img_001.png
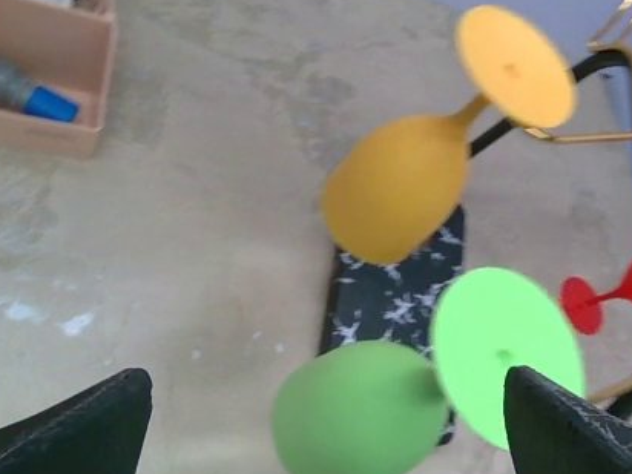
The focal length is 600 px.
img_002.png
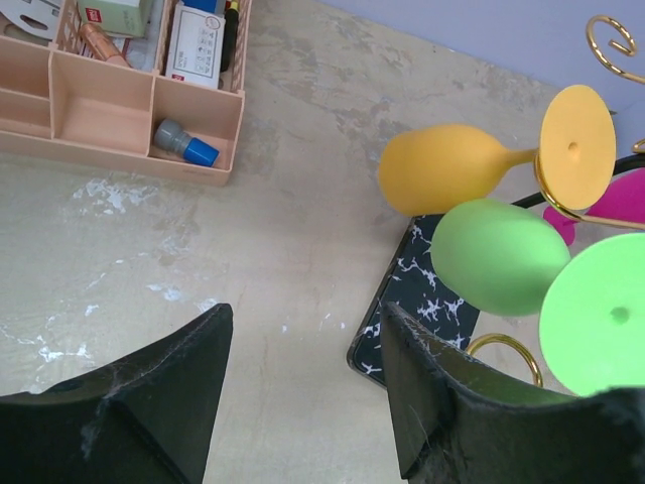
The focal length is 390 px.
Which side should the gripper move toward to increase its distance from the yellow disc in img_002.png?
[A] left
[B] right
[A]
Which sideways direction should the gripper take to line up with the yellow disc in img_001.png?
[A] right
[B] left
[A]
